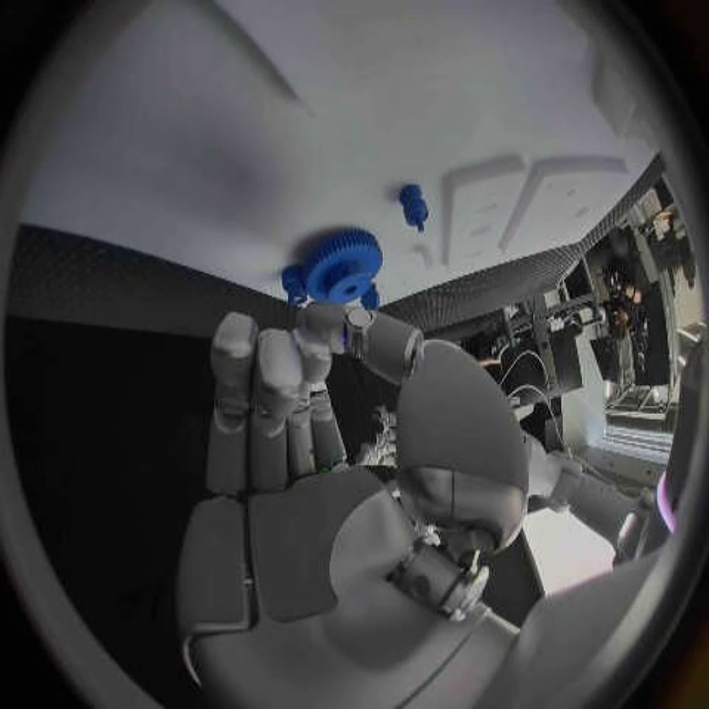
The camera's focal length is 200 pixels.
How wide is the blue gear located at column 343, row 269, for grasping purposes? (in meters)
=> approximately 0.056 m
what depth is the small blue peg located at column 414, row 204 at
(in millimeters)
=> approximately 93 mm
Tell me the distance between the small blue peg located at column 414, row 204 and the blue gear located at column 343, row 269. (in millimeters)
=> approximately 57 mm
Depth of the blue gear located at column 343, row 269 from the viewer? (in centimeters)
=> approximately 12.9 cm
